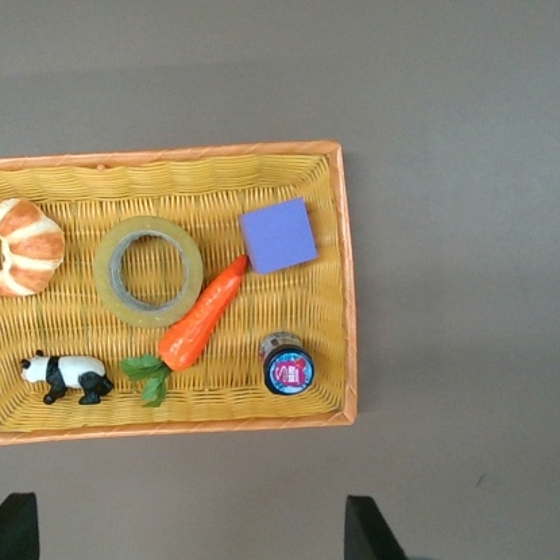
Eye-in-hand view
With respect to the fingers, the tape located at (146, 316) is located on the left.
With respect to the fingers, the small bottle is located on the right.
With respect to the fingers, the carrot is located on the left.
With respect to the fingers, the purple block is located on the right.
The remaining forward travel before the fingers are even with the tray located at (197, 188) is 401 millimetres.
